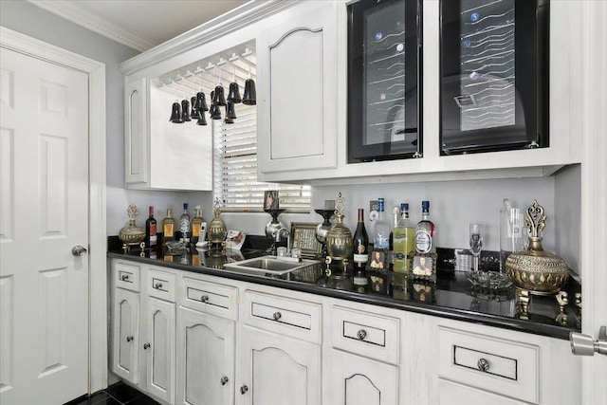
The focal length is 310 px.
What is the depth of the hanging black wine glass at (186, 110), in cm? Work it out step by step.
Edges: (184, 99), (187, 122)
Real span ≈ 14.7 cm
Span in the image = √((187 - 184)² + (122 - 99)²) = 23 px
Depth = focal length × real span / span in the image = 310 × 14.7 / 23 = 198.1 cm
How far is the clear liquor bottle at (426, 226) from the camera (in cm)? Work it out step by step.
Edges: (425, 200), (424, 253)
Real span ≈ 23.8 cm
Span in the image = √((425 - 424)² + (253 - 200)²) = 53 px
Depth = focal length × real span / span in the image = 310 × 23.8 / 53 = 139.2 cm
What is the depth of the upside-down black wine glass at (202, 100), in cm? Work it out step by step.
Edges: (199, 91), (203, 111)
Real span ≈ 12.5 cm
Span in the image = √((203 - 199)² + (111 - 91)²) = 20 px
Depth = focal length × real span / span in the image = 310 × 12.5 / 20 = 193.8 cm
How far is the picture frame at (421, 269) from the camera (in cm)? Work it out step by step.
Edges: (423, 253), (423, 280)
Real span ≈ 11.6 cm
Span in the image = 280 - 253 = 27 px
Depth = focal length × real span / span in the image = 310 × 11.6 / 27 = 133.2 cm
